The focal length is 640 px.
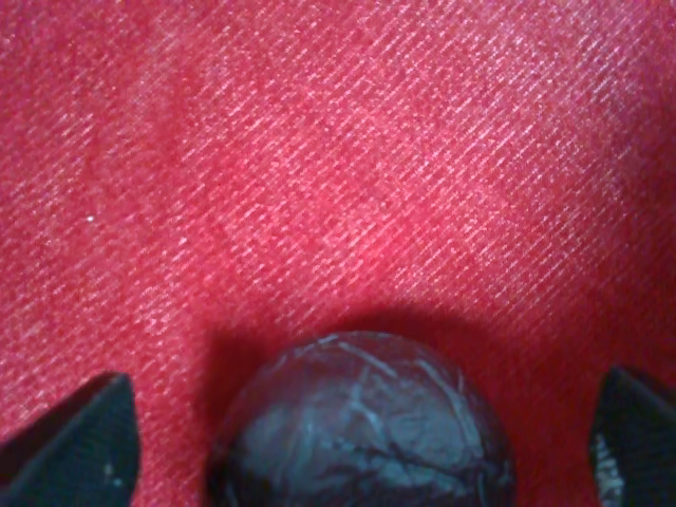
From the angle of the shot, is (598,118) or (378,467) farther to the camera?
(598,118)

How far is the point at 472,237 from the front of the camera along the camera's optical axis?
13.2 cm

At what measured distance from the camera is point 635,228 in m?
0.13

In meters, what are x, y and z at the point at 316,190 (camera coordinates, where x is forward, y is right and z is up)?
(0.131, -0.004, 0.012)

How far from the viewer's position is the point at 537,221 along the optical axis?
0.13 metres

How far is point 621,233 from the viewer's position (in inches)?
5.22

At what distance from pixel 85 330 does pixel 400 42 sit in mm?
86

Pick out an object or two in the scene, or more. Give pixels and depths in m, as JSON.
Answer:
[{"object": "small dark ball", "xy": [361, 415], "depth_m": 0.096}]

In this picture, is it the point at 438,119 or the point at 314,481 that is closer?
the point at 314,481

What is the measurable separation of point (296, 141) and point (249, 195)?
0.048ft

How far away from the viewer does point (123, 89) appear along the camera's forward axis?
0.13m

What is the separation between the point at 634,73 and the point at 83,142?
0.372 ft

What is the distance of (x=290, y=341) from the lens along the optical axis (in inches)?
5.08

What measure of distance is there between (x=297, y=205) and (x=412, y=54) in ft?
0.13

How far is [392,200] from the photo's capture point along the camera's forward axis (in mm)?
132

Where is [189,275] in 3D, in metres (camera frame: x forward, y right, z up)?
(0.130, -0.030, -0.005)

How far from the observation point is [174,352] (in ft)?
0.42
